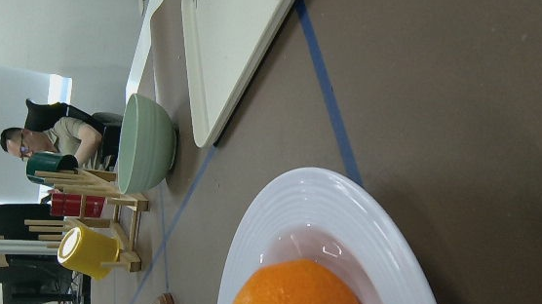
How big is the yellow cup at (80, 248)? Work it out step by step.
Physical size ≈ 8.6 cm
Opposite edges: (62, 241), (112, 261)
Size in pixels = √((112 - 62)² + (261 - 241)²) = 54 px
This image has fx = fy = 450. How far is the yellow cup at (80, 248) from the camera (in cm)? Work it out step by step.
Depth = focal length × physical size / size in pixels = 450 × 8.6 / 54 = 71.7 cm
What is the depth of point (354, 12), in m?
0.27
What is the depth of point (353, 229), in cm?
19.4
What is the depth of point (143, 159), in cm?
55.7
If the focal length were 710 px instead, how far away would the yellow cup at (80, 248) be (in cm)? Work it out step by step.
Depth = focal length × physical size / size in pixels = 710 × 8.6 / 54 = 113.1 cm
